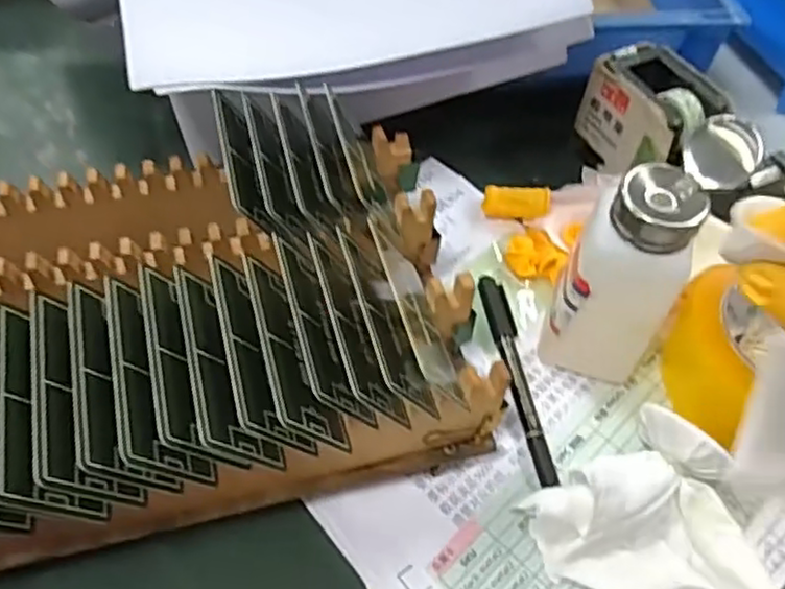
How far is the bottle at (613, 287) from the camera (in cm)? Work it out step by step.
Edges: (675, 166), (580, 375)
Physical size across the view: about 11.7 cm
Size in the image = sqrt((675 - 580)^2 + (375 - 166)^2) = 230 px
Focal length: about 720 px
Distance = focal length * physical size / size in the image = 720 * 11.7 / 230 = 36.6 cm
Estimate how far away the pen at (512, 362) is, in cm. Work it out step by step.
Edges: (487, 275), (549, 487)
Physical size across the view: about 12.4 cm
Size in the image = sqrt((549 - 487)^2 + (487 - 275)^2) = 221 px
Distance = focal length * physical size / size in the image = 720 * 12.4 / 221 = 40.4 cm
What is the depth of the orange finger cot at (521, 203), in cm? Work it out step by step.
Edges: (482, 202), (551, 205)
Physical size across the view: about 4.5 cm
Size in the image = sqrt((551 - 482)^2 + (205 - 202)^2) = 69 px
Distance = focal length * physical size / size in the image = 720 * 4.5 / 69 = 47.0 cm
